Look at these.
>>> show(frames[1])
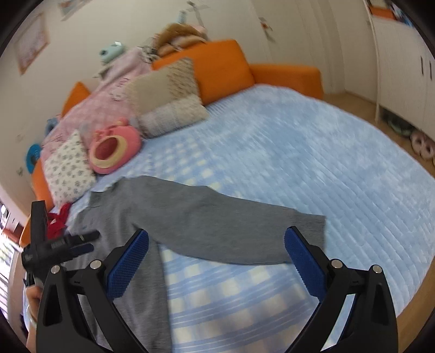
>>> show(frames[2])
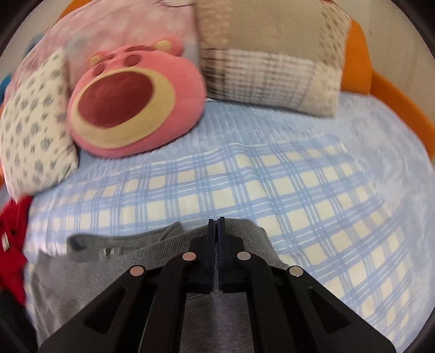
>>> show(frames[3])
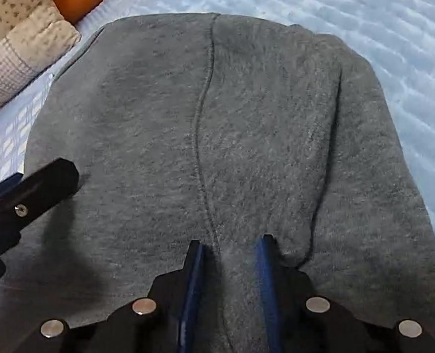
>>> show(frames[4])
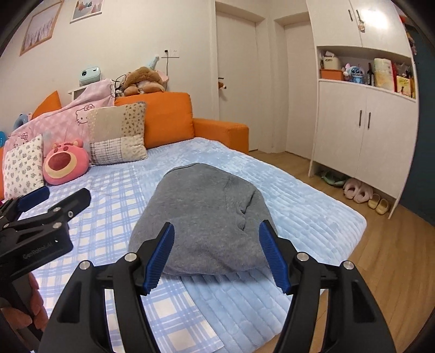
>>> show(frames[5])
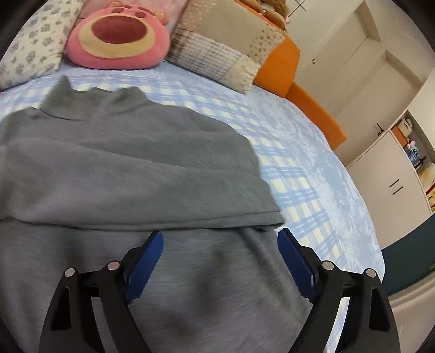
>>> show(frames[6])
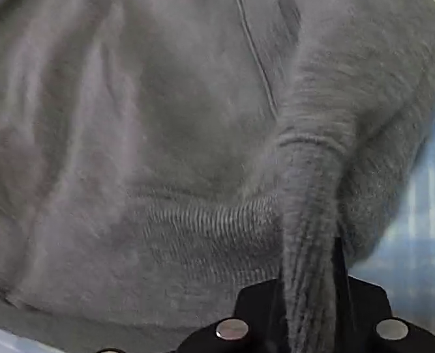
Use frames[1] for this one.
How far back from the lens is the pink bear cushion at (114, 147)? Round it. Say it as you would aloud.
seventy-one centimetres

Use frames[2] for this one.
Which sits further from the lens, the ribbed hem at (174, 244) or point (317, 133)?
point (317, 133)

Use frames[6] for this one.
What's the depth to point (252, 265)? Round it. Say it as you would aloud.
fifteen centimetres

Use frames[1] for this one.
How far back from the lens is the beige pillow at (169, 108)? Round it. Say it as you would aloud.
seventy-two centimetres

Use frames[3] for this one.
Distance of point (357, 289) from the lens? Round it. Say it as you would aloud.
nine centimetres

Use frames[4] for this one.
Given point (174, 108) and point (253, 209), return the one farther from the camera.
point (174, 108)

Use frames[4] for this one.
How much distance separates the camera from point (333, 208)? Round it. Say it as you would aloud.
thirty-five centimetres

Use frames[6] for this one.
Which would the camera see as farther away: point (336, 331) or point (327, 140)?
point (327, 140)

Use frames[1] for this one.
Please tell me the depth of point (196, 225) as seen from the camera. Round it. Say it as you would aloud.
thirty centimetres

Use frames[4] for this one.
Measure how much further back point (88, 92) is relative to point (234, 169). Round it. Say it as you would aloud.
twenty-two centimetres

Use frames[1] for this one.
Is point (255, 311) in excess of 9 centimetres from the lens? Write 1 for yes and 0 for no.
1

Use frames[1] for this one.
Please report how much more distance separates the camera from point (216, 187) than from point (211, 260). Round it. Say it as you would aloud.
twelve centimetres

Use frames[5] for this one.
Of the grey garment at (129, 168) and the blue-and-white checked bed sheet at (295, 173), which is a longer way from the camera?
the blue-and-white checked bed sheet

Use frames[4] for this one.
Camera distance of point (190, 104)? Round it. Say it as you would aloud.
one hundred seventeen centimetres

